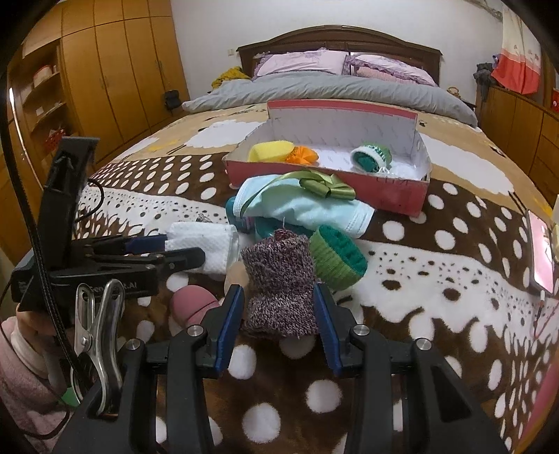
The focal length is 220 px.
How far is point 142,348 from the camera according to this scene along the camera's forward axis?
0.204 ft

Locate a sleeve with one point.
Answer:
(21, 366)

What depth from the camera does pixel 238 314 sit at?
100mm

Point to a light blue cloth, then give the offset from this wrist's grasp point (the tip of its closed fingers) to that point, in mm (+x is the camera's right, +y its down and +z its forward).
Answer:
(307, 209), offset (22, -58, 48)

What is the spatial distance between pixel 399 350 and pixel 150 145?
942mm

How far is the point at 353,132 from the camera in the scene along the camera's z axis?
338 mm

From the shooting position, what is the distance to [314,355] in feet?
0.45

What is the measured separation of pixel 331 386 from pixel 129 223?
1.277 feet

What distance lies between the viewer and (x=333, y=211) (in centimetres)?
17.6

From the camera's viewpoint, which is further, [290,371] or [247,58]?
[247,58]

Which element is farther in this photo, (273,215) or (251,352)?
(273,215)

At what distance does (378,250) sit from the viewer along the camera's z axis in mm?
202

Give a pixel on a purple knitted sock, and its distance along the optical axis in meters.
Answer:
(279, 283), 0.127 meters

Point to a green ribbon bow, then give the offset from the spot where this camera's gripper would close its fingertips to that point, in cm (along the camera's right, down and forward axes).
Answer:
[324, 184], offset (3.8, -8.0, 5.4)

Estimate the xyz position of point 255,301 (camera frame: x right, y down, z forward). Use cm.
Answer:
(-1.5, 4.1, 12.8)

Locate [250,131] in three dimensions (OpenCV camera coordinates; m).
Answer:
(-0.078, -0.273, 0.521)

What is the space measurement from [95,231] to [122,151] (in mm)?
1989

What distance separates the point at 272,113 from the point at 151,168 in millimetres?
333

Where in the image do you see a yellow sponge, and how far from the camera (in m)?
(270, 149), 0.269 m

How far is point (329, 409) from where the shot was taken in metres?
0.11

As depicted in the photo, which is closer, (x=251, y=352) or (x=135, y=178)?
(x=251, y=352)

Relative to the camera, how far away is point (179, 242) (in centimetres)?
19.5

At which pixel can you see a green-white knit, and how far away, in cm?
(370, 157), 27.1 cm
